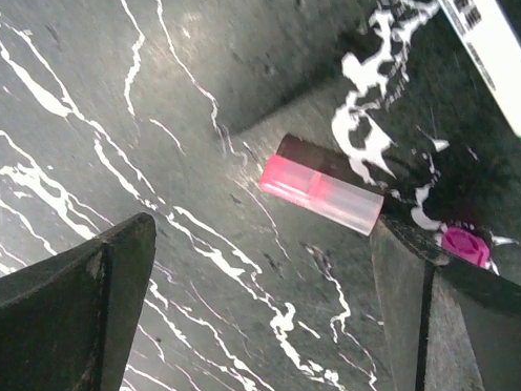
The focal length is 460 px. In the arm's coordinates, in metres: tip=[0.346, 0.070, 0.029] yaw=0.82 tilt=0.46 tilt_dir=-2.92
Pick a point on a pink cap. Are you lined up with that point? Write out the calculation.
Pink cap: at (347, 204)
Spot straight below the gripper: (279, 194)
Offset right in the image ≈ 0.027 m
Offset up in the image ≈ 0.011 m (measured parallel to the ground, though from here the point appears below the landing spot)
Image right, in the arm's axes = (cos(yaw), sin(yaw)) = (cos(0.82), sin(0.82)) = (0.682, 0.731)
Image up, in the arm's axes = (-sin(yaw), cos(yaw)) = (-0.731, 0.682)
Move = offset right × image right + offset up × image up = 0.027 × (0.682, 0.731) + 0.011 × (-0.731, 0.682) = (0.010, 0.027) m
Target = tip + move = (0.346, 0.070) + (0.010, 0.027) = (0.356, 0.097) m
Length of the move = √(0.010² + 0.027²) = 0.029 m
Lined up (within 0.02 m)? 0.029 ≥ 0.02, so no
